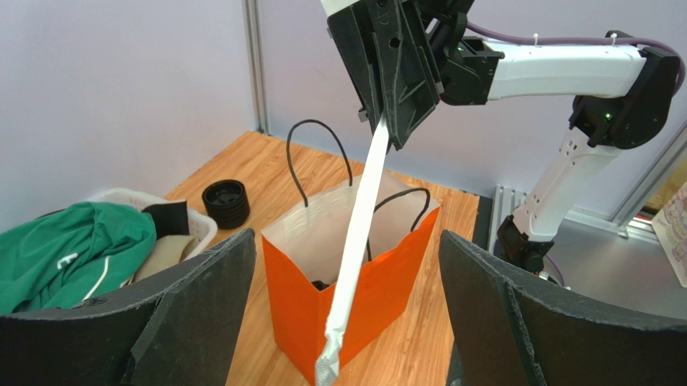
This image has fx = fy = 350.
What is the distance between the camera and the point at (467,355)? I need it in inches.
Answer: 4.4 in
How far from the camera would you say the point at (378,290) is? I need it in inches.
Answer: 17.9 in
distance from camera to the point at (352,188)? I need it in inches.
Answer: 20.0 in
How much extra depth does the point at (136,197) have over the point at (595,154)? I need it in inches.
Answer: 7.6 in
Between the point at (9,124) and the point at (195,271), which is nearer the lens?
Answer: The point at (195,271)
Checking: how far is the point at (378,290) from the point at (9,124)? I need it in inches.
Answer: 22.9 in
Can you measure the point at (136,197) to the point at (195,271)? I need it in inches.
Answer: 26.9 in
